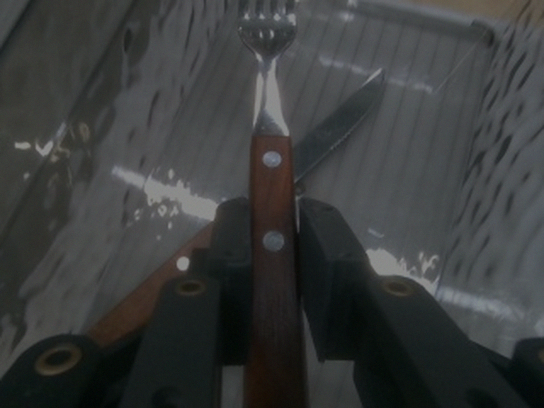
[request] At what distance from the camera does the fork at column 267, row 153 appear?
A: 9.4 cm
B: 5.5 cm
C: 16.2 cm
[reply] A
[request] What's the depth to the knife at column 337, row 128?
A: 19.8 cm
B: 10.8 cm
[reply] A
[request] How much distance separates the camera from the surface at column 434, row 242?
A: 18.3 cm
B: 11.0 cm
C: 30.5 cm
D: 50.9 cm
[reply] A
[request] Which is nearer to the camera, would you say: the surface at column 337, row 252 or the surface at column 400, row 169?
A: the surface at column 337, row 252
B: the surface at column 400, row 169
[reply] A
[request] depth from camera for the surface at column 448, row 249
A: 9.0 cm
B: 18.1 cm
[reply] B
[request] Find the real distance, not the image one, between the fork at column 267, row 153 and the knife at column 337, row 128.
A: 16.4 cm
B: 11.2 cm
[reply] B
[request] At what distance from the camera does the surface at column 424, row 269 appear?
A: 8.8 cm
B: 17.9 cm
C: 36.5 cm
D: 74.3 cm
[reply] B
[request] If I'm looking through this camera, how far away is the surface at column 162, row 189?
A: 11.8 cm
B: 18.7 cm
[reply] B
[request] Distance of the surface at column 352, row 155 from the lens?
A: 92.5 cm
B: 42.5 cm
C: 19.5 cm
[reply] C
